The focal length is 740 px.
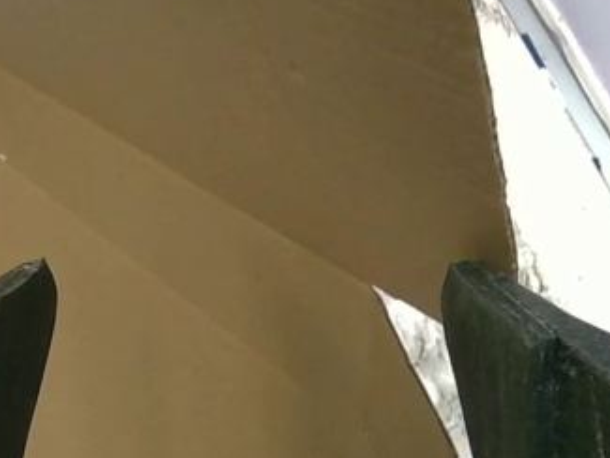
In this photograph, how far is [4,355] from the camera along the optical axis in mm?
121

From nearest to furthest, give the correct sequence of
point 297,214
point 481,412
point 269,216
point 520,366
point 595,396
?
1. point 595,396
2. point 520,366
3. point 481,412
4. point 297,214
5. point 269,216

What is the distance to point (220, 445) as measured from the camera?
11.41 inches

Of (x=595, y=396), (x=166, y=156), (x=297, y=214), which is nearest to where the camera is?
(x=595, y=396)

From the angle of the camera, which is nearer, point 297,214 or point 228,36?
point 228,36

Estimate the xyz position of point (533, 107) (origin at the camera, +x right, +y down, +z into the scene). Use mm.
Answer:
(171, -91, 554)

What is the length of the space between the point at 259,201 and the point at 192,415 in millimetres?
106

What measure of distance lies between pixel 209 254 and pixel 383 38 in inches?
6.74

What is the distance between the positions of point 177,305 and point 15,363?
0.179m

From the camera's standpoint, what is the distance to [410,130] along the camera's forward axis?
14.2cm

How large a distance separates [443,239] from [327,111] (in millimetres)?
39

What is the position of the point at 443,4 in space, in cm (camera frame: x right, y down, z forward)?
(2.1, -3.4, 10.9)

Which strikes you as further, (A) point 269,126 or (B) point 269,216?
(B) point 269,216

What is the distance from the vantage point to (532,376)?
0.343ft

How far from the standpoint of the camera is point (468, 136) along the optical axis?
0.428 ft

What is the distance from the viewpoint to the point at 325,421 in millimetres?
257

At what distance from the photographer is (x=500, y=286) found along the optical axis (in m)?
0.127

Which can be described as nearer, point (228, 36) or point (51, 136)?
point (228, 36)

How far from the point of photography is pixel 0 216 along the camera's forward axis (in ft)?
1.271

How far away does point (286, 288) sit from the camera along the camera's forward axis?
26.0 centimetres

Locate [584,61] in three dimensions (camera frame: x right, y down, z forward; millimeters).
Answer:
(220, -132, 579)

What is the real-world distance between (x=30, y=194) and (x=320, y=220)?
21.1 cm

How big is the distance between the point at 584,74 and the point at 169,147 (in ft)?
1.377
